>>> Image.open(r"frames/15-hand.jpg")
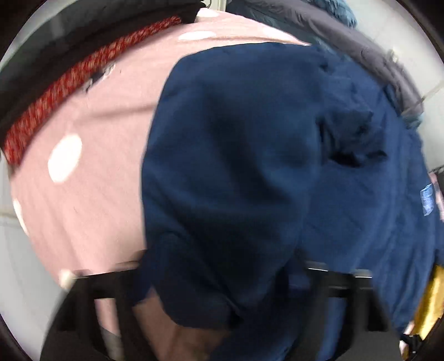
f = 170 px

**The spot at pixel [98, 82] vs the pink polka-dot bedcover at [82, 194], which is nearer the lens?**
The pink polka-dot bedcover at [82, 194].

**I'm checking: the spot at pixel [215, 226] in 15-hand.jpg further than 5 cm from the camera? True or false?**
True.

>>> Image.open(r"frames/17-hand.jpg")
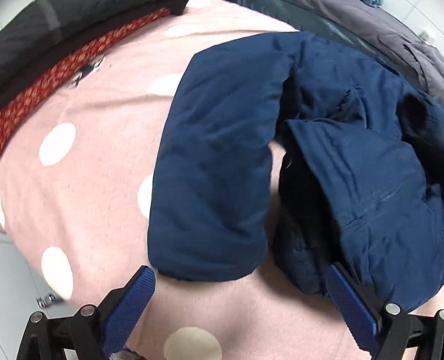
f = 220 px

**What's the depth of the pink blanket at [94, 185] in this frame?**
23.8 cm.

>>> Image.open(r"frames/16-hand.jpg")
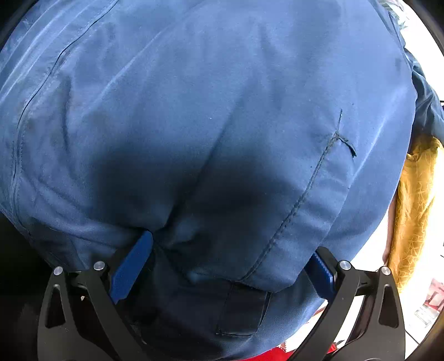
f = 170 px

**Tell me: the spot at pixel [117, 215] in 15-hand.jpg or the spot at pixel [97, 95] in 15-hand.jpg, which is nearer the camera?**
The spot at pixel [117, 215] in 15-hand.jpg.

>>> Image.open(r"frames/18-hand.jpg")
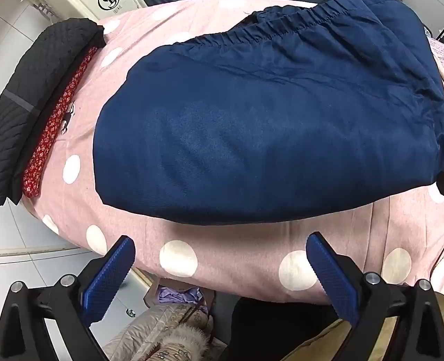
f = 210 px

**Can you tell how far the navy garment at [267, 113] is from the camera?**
14.0 cm.

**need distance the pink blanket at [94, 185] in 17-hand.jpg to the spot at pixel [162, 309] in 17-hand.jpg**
16.9 cm.

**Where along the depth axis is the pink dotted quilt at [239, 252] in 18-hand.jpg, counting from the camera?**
33.8 cm.

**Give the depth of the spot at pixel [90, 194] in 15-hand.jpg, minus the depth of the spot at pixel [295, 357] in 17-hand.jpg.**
-3.2 cm.

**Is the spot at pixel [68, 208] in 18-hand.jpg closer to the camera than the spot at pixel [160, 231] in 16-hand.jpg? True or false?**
False.

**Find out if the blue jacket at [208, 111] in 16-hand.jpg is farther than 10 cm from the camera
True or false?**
False.

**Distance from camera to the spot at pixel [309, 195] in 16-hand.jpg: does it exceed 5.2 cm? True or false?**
True.

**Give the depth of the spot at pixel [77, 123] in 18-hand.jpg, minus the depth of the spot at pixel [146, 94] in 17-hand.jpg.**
15.9 cm.

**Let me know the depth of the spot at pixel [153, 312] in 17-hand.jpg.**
19.5 cm.

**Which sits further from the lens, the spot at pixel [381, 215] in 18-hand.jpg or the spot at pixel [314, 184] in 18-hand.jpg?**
The spot at pixel [381, 215] in 18-hand.jpg.

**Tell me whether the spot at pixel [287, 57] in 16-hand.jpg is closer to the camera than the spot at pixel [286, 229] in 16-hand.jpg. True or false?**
True.

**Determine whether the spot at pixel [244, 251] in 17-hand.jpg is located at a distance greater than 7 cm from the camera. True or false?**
True.

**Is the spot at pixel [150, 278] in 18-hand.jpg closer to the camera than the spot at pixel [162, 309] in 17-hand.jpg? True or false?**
False.

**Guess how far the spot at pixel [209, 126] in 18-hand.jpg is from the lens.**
14.5 cm.

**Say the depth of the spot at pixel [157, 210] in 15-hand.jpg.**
12.3 cm.

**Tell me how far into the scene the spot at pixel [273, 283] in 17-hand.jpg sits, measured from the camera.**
21.8 cm.

